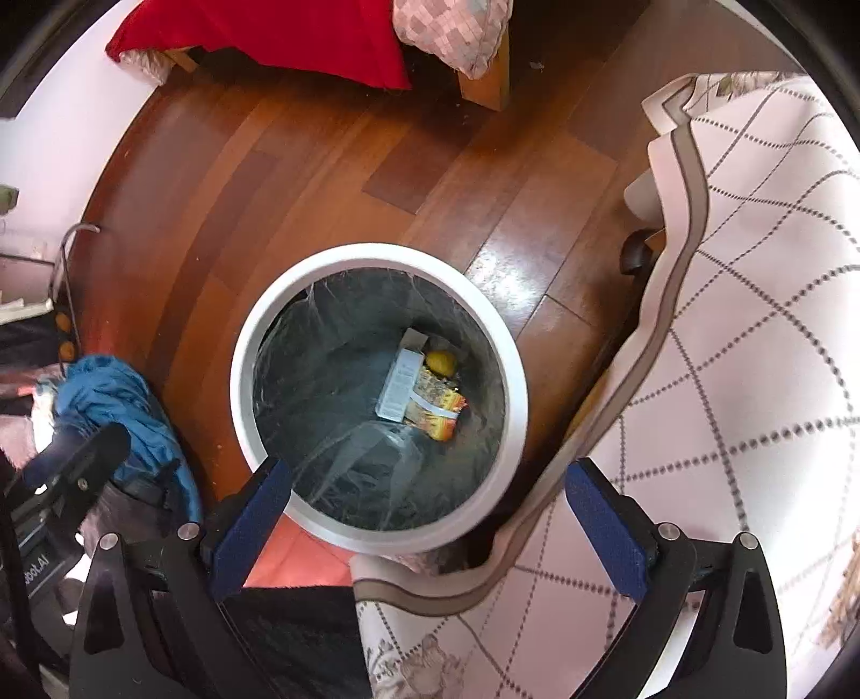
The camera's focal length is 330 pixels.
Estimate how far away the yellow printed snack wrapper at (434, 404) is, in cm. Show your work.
True size ~ 7.3 cm
Endpoints: (423, 430), (446, 381)
Apparent size = sqrt((446 - 423)**2 + (430 - 381)**2) = 54 px
Distance = focal length * true size / apparent size = 330 * 7.3 / 54 = 44.6 cm
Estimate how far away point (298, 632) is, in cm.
22.6
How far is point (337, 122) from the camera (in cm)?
53.7
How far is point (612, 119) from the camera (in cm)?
43.7
